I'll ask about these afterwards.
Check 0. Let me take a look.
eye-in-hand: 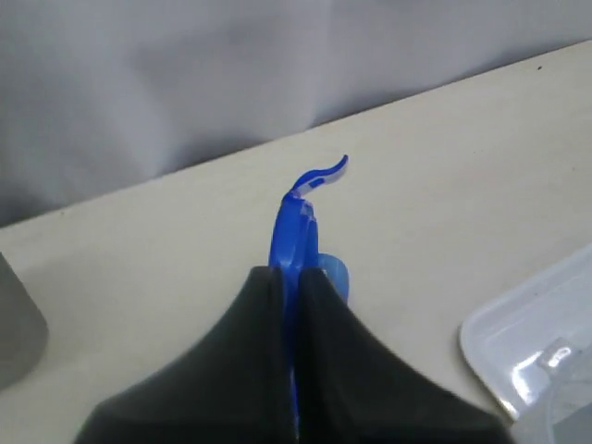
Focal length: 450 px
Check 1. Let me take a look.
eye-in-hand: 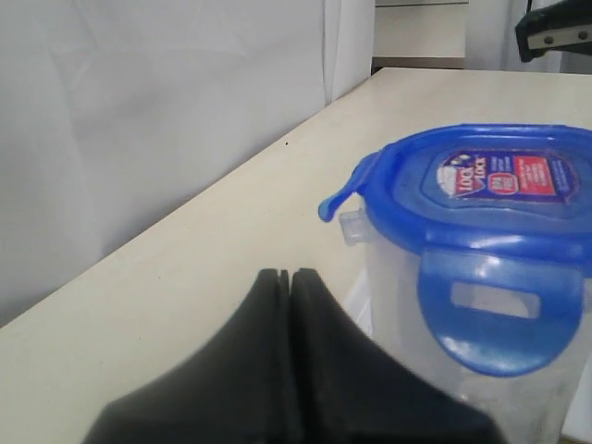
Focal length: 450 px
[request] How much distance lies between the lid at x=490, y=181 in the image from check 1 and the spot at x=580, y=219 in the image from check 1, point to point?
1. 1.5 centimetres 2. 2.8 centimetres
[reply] 2.
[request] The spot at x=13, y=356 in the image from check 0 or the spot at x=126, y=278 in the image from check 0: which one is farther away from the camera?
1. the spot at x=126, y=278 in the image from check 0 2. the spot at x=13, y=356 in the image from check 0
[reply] 1.
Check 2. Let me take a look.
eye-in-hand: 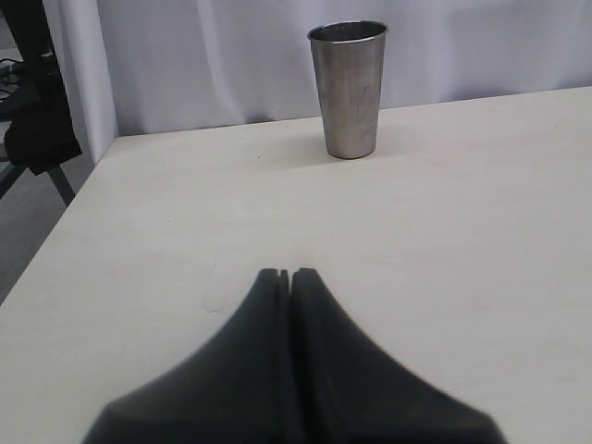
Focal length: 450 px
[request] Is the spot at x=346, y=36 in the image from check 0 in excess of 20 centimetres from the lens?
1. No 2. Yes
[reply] 2.
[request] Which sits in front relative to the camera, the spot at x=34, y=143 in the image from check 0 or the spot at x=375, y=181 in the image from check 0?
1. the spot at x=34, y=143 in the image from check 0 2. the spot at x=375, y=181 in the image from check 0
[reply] 1.
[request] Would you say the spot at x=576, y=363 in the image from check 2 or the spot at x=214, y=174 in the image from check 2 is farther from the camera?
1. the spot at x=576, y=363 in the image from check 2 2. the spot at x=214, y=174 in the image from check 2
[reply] 2.
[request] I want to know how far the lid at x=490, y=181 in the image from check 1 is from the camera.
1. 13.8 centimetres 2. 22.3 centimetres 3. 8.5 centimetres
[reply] 1.
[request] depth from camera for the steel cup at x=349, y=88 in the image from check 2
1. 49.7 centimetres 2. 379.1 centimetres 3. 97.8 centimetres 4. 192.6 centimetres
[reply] 1.
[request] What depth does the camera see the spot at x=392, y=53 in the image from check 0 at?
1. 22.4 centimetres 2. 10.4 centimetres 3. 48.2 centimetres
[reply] 3.
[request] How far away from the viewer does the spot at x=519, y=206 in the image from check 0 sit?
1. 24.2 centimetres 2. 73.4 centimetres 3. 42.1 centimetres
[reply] 3.
